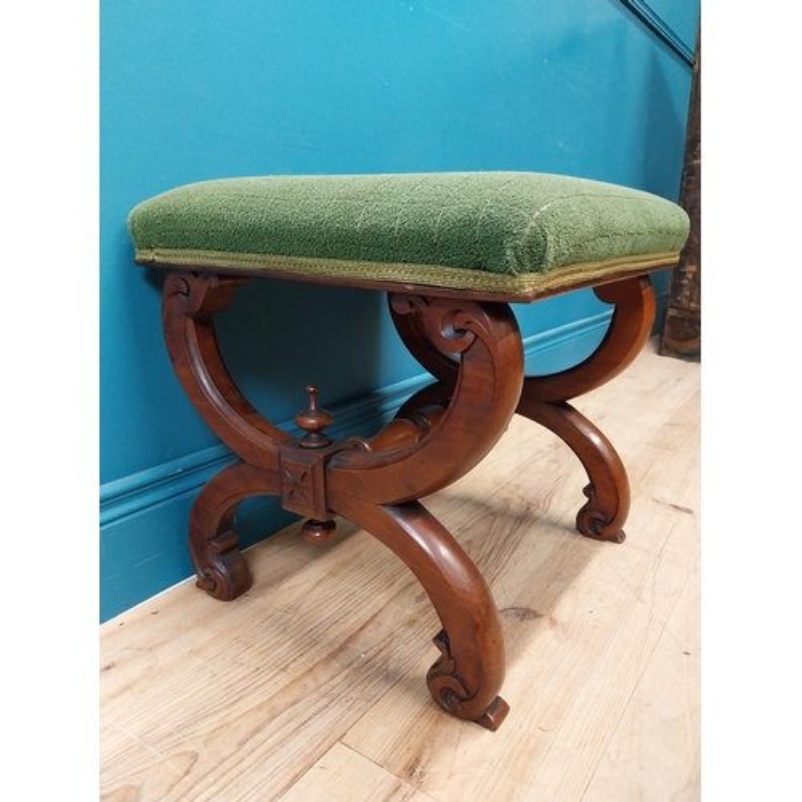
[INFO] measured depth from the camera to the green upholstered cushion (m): 0.75
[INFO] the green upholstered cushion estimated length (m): 0.48
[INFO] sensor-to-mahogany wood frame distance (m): 0.88
